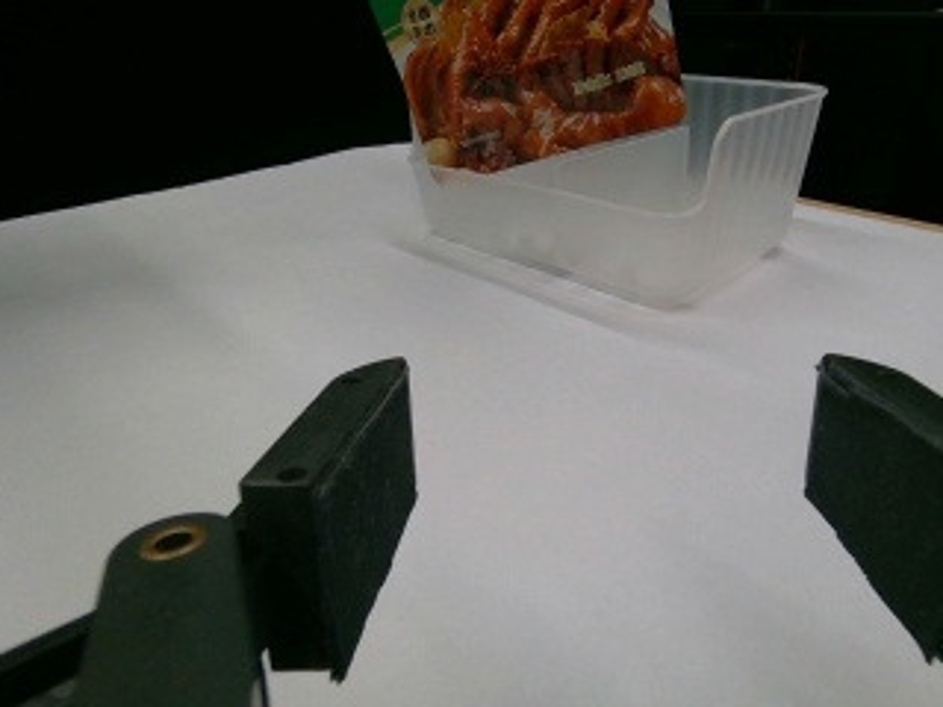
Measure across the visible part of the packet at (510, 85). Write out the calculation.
True size ≈ 16.5 cm
Endpoints: (405, 85), (679, 85)
Apparent size = 679 − 405 = 274 px
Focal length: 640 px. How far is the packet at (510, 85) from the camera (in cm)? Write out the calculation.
Depth = focal length × true size / apparent size = 640 × 16.5 / 274 = 38.5 cm
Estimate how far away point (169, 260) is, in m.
0.418
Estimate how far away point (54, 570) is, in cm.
19.6
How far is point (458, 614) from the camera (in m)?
0.177
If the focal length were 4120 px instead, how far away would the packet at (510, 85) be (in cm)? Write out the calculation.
Depth = focal length × true size / apparent size = 4120 × 16.5 / 274 = 248.1 cm
